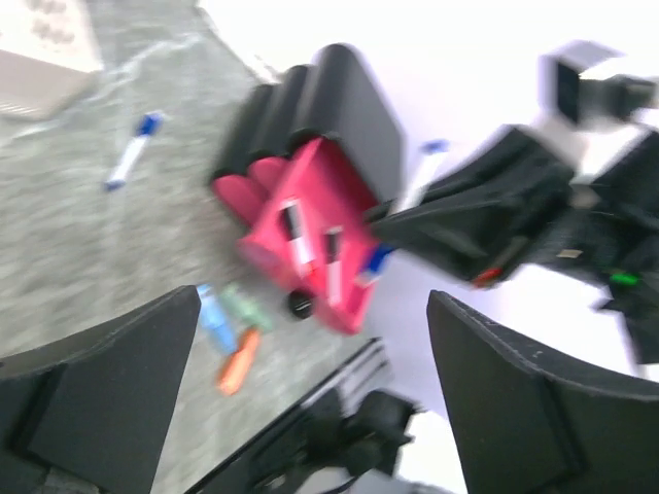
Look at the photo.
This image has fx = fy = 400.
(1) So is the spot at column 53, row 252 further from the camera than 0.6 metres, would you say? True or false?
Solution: false
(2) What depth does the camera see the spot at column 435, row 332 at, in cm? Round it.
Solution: approximately 14 centimetres
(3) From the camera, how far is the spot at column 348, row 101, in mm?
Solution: approximately 453 millimetres
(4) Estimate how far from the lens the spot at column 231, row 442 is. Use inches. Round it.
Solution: approximately 17 inches
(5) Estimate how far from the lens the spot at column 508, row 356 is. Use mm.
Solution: approximately 84 millimetres
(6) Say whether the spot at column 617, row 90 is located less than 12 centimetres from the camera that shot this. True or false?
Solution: false
